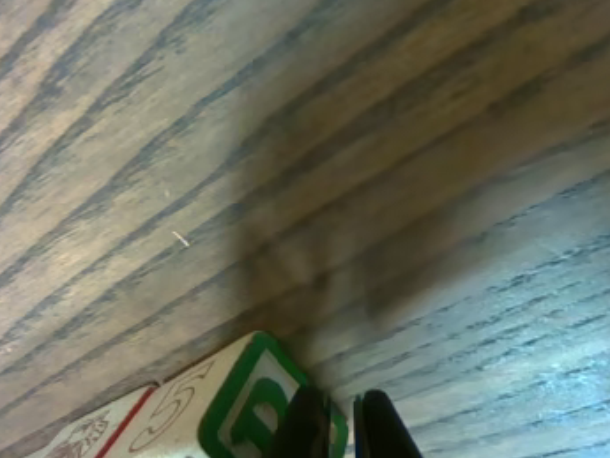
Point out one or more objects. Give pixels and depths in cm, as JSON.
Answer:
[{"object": "end cube", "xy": [239, 412], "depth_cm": 9.8}]

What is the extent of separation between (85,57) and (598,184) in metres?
0.086

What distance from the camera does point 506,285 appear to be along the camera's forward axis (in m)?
0.096

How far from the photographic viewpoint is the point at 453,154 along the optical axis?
88 millimetres

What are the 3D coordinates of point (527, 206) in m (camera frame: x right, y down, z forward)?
(0.036, -0.004, 0.088)

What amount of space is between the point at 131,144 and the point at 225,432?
2.02 inches

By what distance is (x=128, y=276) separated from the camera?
11.6cm

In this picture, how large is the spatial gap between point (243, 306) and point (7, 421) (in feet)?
0.248

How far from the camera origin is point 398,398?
0.112m

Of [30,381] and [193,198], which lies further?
[30,381]

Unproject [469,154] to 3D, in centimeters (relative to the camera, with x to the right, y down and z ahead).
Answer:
(2.6, -1.2, 8.8)

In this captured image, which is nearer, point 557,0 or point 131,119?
point 557,0

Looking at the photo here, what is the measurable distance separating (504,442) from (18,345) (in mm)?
106

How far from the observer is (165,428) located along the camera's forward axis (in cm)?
10.0

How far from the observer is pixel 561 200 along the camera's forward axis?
3.41 inches

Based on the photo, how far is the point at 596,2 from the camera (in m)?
0.074

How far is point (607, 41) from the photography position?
0.075m

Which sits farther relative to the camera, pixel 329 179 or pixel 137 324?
pixel 137 324
